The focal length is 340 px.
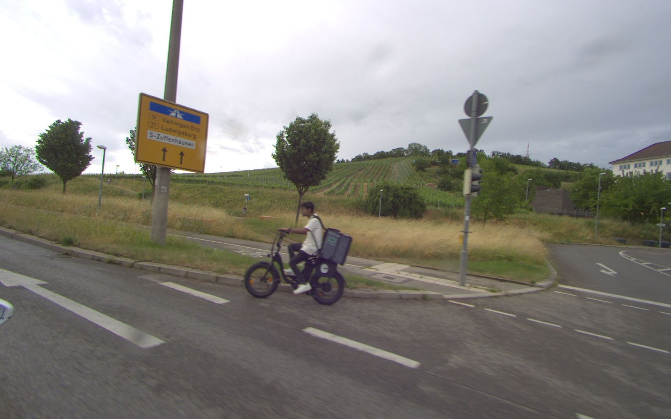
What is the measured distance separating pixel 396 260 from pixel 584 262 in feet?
41.3

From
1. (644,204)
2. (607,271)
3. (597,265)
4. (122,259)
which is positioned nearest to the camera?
(122,259)

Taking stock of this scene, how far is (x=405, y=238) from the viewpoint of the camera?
47.6 feet

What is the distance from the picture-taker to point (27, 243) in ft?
27.3

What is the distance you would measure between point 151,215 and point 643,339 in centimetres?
1990

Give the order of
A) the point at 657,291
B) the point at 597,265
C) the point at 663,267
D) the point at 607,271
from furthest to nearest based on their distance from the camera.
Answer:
the point at 663,267 > the point at 597,265 > the point at 607,271 > the point at 657,291

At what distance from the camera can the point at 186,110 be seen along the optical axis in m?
10.1

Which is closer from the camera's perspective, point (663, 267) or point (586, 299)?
point (586, 299)

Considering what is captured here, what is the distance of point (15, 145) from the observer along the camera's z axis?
36.1m

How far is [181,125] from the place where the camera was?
1004 centimetres

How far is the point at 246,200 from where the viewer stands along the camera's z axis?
48583 mm

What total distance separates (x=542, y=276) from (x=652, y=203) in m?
41.8

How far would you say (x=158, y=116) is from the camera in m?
9.54

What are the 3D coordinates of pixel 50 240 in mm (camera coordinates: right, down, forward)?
(-7169, 525, 8625)

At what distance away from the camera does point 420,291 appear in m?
7.01

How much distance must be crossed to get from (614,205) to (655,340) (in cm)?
4645

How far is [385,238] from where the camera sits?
44.9 feet

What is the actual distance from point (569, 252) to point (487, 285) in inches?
698

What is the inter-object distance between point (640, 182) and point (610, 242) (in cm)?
952

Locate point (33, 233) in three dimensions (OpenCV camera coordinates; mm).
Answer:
(-8311, 381, 9423)

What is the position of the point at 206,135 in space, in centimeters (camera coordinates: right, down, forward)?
(-403, -249, 1064)

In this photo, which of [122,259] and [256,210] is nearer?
[122,259]
